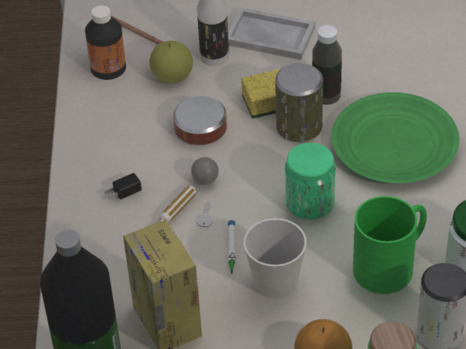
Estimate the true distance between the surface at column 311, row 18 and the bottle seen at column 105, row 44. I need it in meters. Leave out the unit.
0.38
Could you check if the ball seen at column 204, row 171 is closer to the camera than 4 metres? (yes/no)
yes
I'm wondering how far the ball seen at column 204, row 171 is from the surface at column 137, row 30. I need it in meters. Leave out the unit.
0.38
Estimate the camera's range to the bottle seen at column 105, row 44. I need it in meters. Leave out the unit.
2.37
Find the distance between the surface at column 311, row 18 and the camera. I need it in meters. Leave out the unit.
2.51
